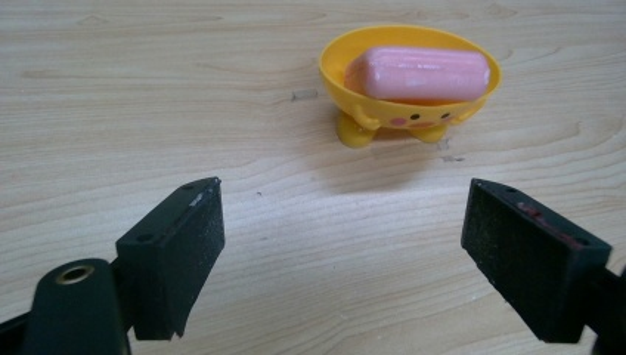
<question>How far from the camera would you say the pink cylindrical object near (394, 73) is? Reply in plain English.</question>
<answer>Roughly 6.9 inches from the viewpoint.</answer>
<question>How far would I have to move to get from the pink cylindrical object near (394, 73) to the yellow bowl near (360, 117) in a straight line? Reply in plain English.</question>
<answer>Close to 1.4 inches.</answer>
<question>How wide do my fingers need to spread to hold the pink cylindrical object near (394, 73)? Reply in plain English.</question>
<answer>Looks like 1.1 inches.</answer>
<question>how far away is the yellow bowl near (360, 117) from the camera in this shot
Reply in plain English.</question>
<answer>The depth is 7.9 inches.</answer>
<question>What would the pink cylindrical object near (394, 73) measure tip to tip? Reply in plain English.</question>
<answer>My estimate is 3.2 inches.</answer>
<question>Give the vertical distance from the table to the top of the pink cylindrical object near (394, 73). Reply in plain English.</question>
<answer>It reaches 3.1 inches.</answer>
